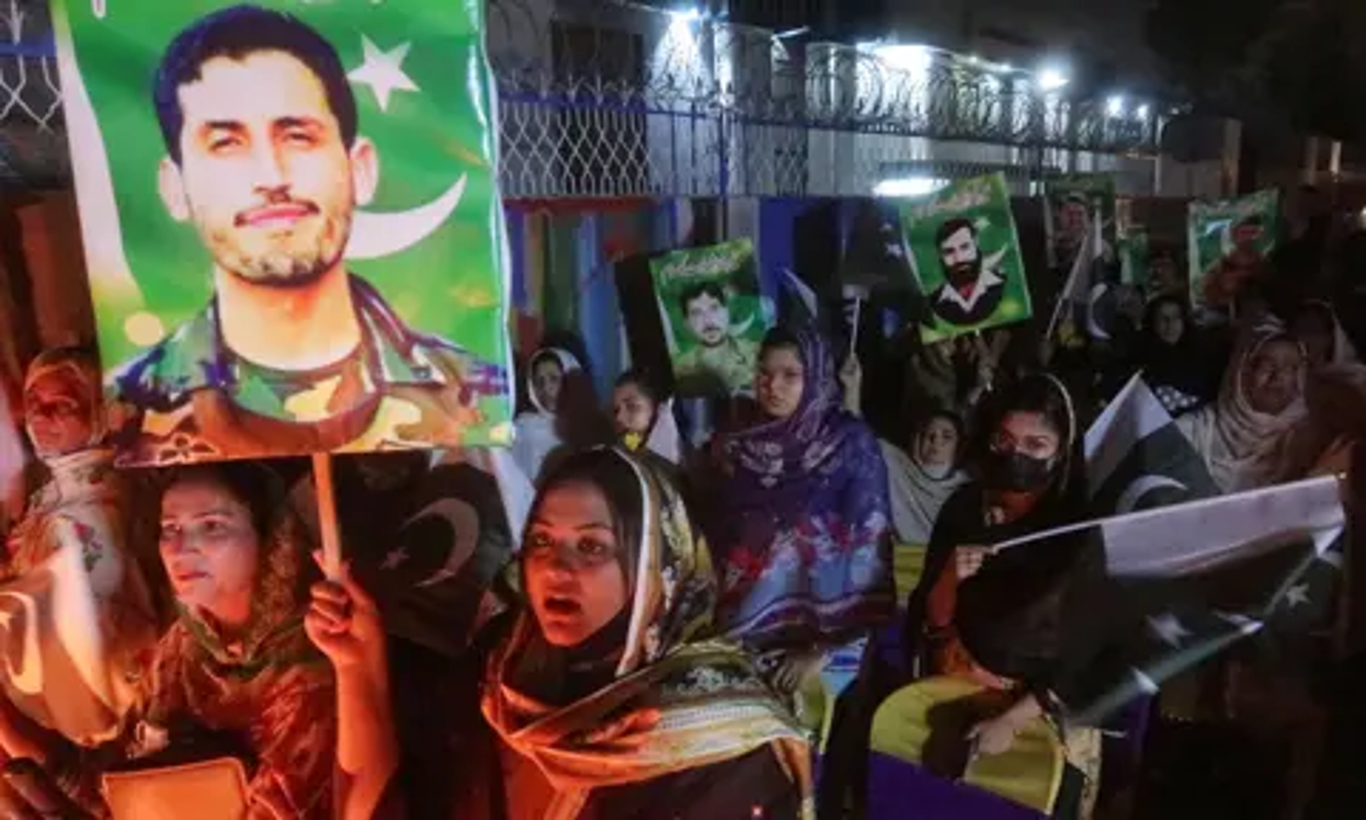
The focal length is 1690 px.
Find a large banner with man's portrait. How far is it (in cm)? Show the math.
Position in the image: (966, 257)
Endpoints: (957, 183), (974, 328)
Size in pixels = sqrt((974 - 957)^2 + (328 - 183)^2) = 146 px
Real size: about 40.3 cm
Depth = focal length * real size / size in pixels = 1690 * 40.3 / 146 = 466.5 cm
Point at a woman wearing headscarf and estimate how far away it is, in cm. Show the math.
Position in the image: (803, 516)
Endpoints: (801, 331), (803, 679)
Size in pixels = sqrt((803 - 801)^2 + (679 - 331)^2) = 348 px
Real size: about 93.0 cm
Depth = focal length * real size / size in pixels = 1690 * 93.0 / 348 = 451.6 cm
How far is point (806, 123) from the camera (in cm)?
493.9
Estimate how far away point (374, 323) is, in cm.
355.4
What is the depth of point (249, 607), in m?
4.010
